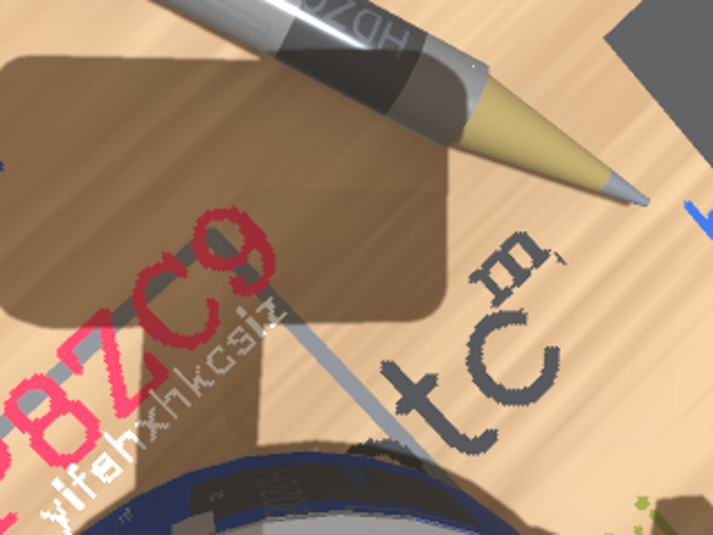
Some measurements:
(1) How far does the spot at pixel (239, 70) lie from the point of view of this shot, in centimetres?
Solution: 12.0 centimetres
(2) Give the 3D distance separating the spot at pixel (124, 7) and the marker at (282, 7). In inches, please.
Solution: 0.9 inches
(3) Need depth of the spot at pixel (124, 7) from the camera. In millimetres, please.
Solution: 117 millimetres
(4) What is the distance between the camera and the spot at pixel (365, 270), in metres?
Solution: 0.124 metres
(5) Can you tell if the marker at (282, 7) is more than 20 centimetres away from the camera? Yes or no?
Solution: No
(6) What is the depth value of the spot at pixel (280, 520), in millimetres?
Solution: 93 millimetres
